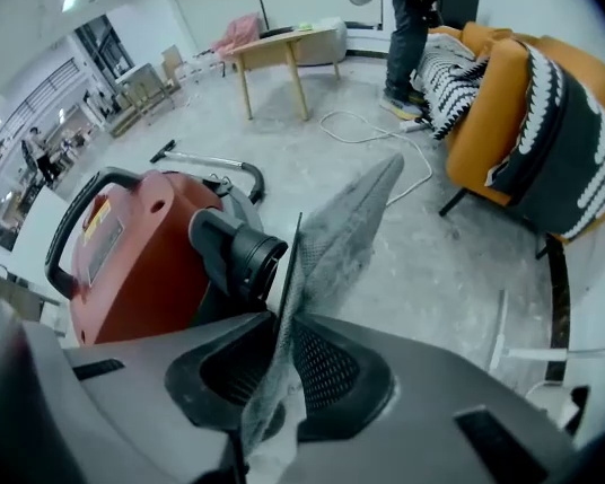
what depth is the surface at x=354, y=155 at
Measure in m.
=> 0.698
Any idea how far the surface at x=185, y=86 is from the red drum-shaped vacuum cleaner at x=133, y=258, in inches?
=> 186.0
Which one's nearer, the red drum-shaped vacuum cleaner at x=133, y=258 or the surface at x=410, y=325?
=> red drum-shaped vacuum cleaner at x=133, y=258
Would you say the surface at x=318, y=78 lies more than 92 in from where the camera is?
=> No
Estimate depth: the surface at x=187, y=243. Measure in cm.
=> 10.4
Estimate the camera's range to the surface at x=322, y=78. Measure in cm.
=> 120.0
